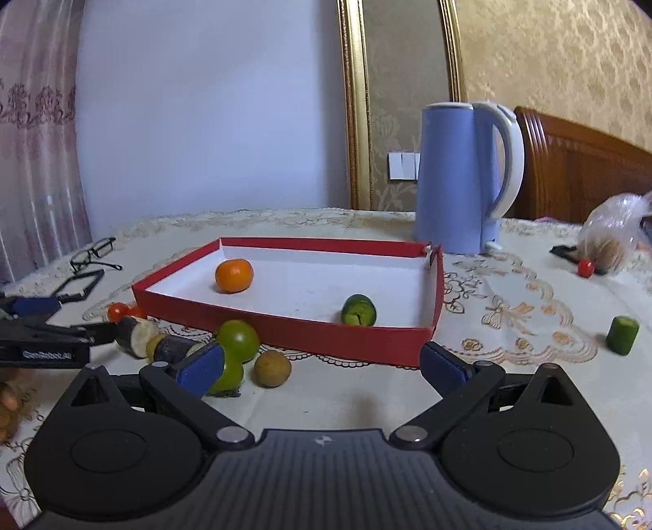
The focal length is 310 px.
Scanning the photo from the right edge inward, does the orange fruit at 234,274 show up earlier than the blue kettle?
No.
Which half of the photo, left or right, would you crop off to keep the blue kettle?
Left.
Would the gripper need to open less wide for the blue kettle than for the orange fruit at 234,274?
No.
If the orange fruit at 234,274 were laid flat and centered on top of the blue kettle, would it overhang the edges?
No.
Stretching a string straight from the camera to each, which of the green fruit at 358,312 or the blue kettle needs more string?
The blue kettle.
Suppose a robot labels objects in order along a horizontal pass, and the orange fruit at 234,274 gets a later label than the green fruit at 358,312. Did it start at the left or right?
Right.
